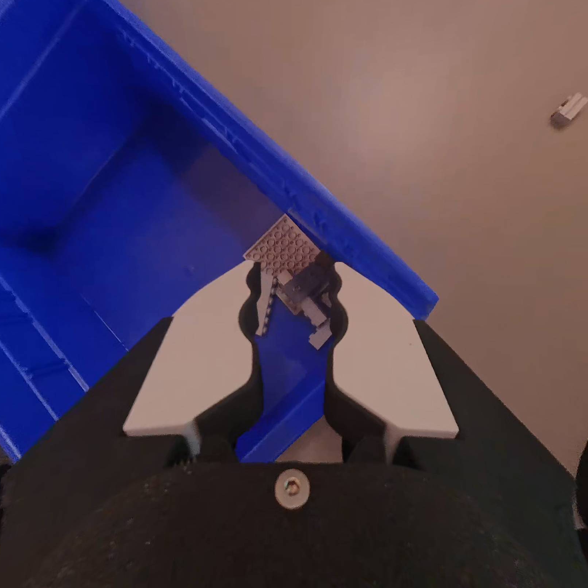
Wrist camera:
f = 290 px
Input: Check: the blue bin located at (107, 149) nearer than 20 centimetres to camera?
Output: nope
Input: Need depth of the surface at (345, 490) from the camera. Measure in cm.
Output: Along the camera's viewing axis, the surface at (345, 490) is 5.0 centimetres out.
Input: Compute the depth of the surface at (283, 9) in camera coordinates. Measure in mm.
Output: The estimated depth of the surface at (283, 9) from the camera is 235 millimetres.
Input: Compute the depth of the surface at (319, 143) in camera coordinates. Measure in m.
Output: The range from the camera to the surface at (319, 143) is 0.231 metres.
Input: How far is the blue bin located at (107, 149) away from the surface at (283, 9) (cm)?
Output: In the real scene, the blue bin located at (107, 149) and the surface at (283, 9) are separated by 19.0 centimetres, point to point.
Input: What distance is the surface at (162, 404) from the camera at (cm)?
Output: From where the picture was taken, the surface at (162, 404) is about 6.7 centimetres away.
